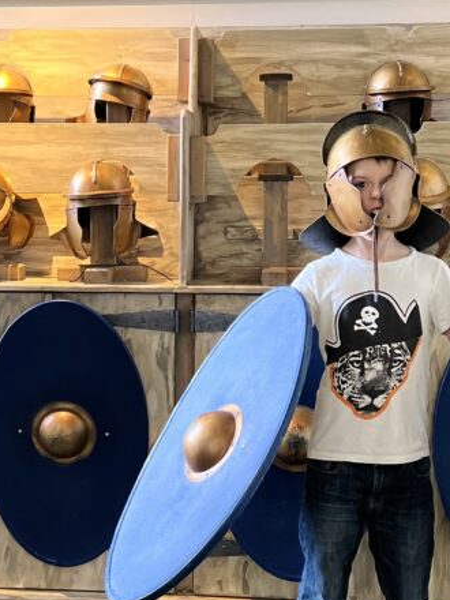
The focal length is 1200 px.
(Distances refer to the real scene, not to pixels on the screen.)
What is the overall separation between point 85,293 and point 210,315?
33 cm

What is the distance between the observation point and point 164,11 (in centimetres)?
375

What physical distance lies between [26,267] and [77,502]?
0.71 meters

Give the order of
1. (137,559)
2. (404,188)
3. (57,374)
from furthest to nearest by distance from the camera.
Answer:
(57,374) > (404,188) > (137,559)

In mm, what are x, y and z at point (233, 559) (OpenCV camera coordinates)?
(23, 683, 3149)

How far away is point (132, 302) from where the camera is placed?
311 cm

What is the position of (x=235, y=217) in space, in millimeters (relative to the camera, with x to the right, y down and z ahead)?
(27, -229, 3358)

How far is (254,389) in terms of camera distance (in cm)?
205

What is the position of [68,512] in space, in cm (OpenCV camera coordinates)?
(-41, 55, 311)

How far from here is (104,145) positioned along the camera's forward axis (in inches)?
131

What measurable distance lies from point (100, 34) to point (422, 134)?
102 cm

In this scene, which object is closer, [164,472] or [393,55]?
[164,472]

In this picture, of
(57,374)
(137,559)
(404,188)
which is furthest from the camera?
(57,374)

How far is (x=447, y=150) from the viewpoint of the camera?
10.9 feet

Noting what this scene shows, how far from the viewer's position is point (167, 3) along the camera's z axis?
375cm

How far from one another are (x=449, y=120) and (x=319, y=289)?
1353 millimetres

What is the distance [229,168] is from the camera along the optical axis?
3321 millimetres

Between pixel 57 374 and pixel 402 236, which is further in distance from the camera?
pixel 57 374

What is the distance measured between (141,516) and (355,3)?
210 centimetres

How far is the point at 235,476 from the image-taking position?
187 centimetres

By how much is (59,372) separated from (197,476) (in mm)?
1127

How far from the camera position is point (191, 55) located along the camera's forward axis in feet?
11.1

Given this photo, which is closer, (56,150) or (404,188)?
(404,188)
